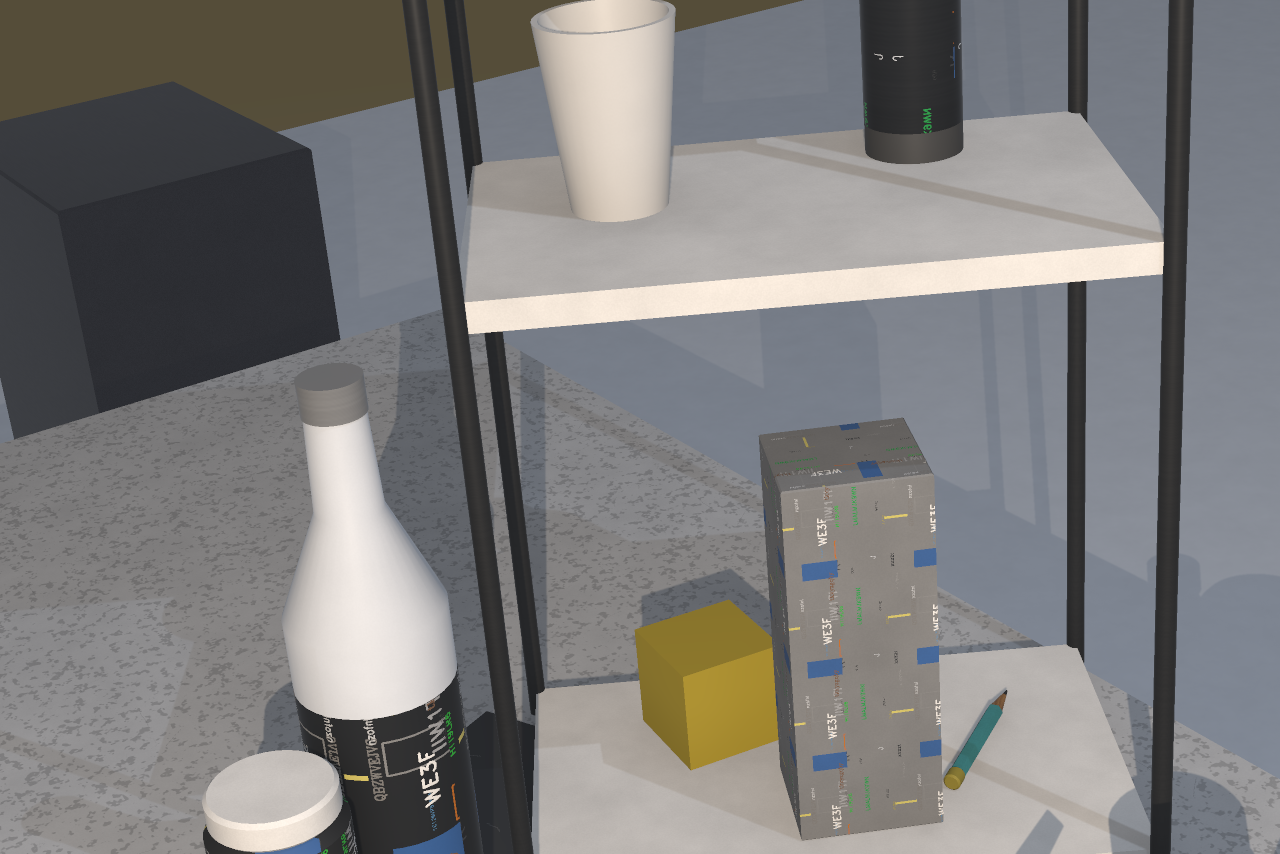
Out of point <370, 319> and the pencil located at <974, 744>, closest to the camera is the pencil located at <974, 744>.
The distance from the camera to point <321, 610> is 94.1 cm.
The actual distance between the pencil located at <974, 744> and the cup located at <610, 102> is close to 39.9 cm.
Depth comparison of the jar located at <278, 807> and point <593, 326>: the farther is point <593, 326>.
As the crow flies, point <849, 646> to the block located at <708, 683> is 11.7 cm.
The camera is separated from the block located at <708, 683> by 111.9 cm.
